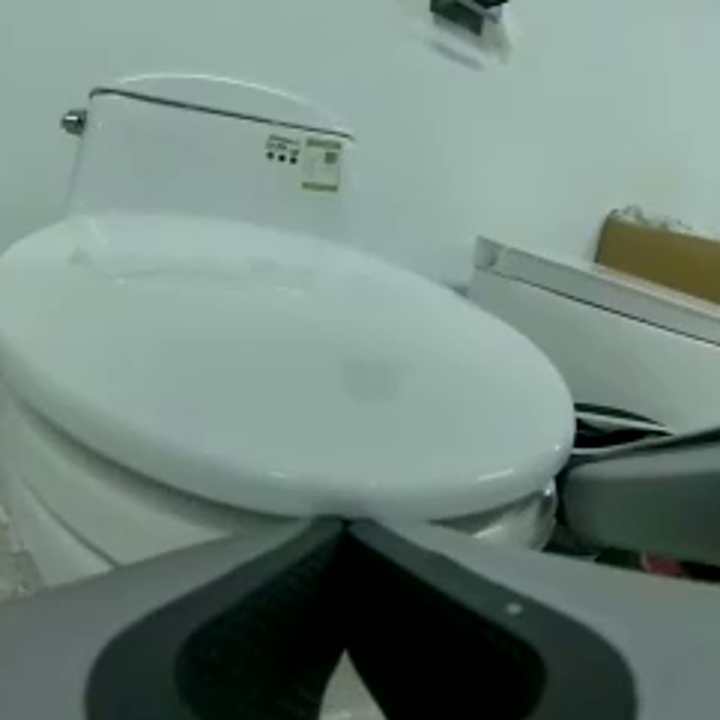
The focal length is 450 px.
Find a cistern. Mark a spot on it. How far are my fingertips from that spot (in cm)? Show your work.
Where the fingertips would meet: pixel (372, 506), depth ≈ 11.0 cm
Cistern: pixel (213, 129), depth ≈ 56.2 cm
Ahead = object depth - fingertip depth = 56.2 - 11.0 = 45.2 cm
Right of the fingertips ≈ -17.7 cm
Down from the fingertips ≈ -27.7 cm
Straight-line distance = sqrt(ahead^2 + right^2 + down^2) = sqrt(45.2^2 + (-17.7)^2 + (-27.7)^2) = 55.9 cm
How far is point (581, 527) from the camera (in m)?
0.111
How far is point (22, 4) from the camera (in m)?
0.626
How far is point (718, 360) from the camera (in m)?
0.585
